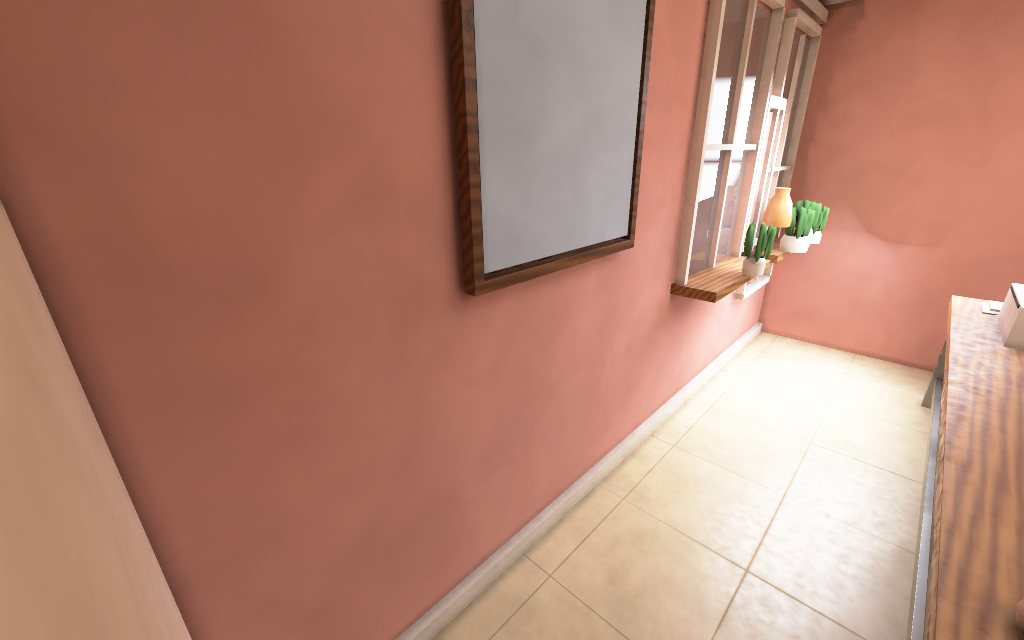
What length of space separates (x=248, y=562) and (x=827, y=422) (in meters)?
3.273

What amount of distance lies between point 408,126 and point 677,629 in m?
1.968

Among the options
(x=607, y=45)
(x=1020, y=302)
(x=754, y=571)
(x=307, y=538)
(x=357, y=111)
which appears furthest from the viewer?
(x=1020, y=302)

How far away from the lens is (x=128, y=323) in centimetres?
78.6

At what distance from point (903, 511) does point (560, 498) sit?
1.715 metres

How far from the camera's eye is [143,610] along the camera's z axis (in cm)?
49.0

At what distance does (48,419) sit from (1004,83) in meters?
4.681

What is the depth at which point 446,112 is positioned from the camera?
115.6 cm

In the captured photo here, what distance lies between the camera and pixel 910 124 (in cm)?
316.3

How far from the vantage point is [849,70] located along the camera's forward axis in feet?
10.869

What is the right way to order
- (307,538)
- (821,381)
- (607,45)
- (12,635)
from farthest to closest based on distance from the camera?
(821,381) > (607,45) > (307,538) > (12,635)

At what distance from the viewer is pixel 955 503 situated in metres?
1.180

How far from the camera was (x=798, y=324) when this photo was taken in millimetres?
4028

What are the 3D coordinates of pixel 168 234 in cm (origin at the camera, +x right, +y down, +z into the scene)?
(-63.9, -15.9, 79.6)

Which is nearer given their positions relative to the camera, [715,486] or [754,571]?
[754,571]

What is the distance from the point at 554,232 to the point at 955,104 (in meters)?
3.490

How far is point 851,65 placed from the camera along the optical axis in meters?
3.297

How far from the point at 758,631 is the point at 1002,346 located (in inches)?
73.34

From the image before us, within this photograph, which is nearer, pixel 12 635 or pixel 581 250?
pixel 12 635

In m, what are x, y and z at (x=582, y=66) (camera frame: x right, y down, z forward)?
(0.234, -0.841, 1.420)

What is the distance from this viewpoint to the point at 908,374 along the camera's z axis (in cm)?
342.3

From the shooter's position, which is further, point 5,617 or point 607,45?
point 607,45

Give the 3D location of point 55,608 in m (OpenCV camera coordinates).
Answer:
(-0.236, 0.149, 0.221)
